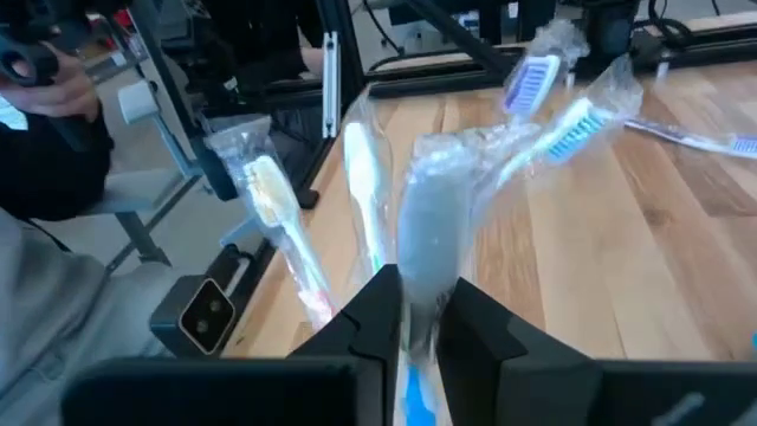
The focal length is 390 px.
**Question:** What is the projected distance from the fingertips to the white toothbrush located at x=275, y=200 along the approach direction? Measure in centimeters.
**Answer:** 5.9 centimeters

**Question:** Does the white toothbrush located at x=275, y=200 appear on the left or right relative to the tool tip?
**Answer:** left

